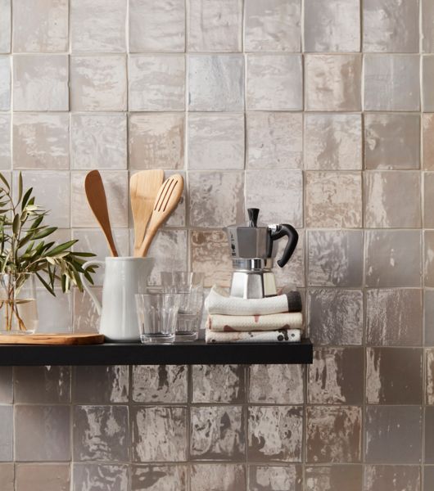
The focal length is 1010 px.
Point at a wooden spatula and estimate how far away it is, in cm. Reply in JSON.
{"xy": [143, 200], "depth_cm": 181.8}
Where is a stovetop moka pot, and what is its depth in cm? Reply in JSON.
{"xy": [257, 255], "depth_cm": 173.2}
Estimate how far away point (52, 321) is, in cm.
184.9
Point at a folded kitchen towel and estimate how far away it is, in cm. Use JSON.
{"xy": [251, 304], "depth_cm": 166.8}
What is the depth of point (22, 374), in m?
1.85
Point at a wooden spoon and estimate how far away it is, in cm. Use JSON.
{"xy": [99, 205], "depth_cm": 179.0}
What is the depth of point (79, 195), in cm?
185.6
